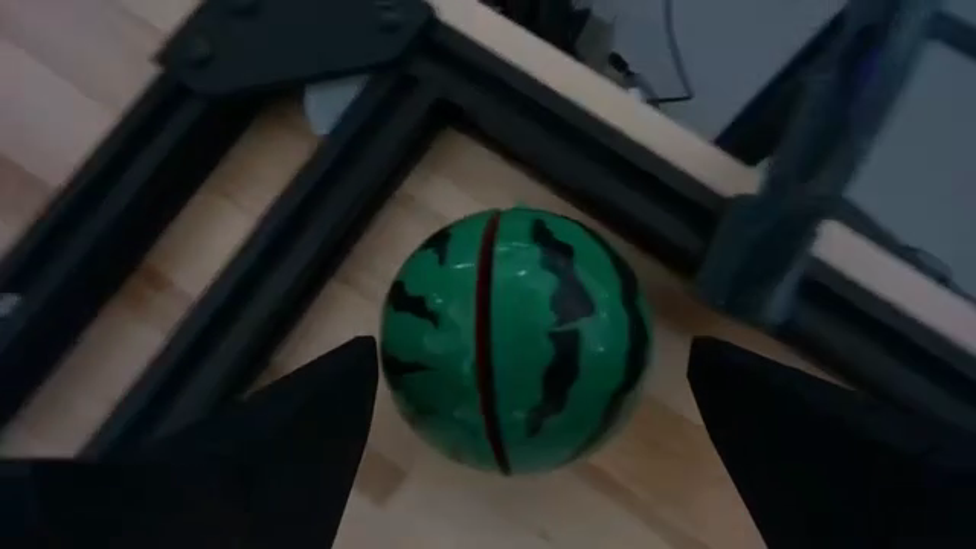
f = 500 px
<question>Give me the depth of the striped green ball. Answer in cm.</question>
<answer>9.8 centimetres</answer>
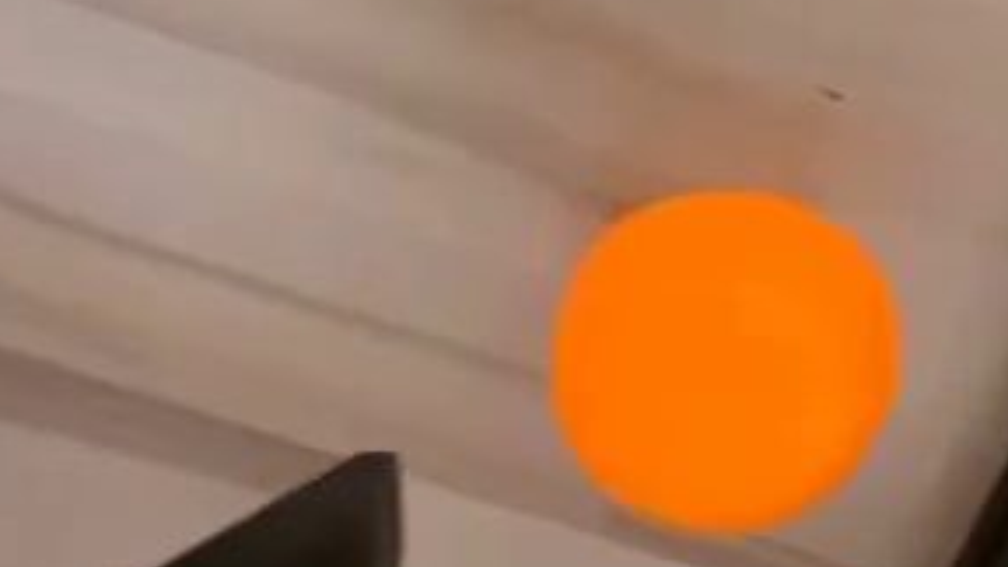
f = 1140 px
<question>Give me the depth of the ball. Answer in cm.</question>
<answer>16.2 centimetres</answer>
